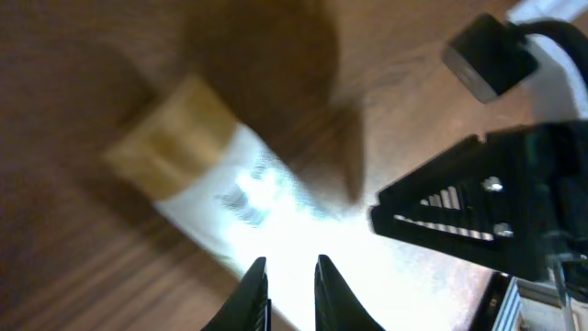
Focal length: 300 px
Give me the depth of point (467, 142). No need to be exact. 20 cm
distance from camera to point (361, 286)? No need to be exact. 23 cm
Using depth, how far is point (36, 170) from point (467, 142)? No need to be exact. 24 cm
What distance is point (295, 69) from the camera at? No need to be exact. 19 cm
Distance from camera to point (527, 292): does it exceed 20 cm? yes
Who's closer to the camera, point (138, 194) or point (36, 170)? point (36, 170)
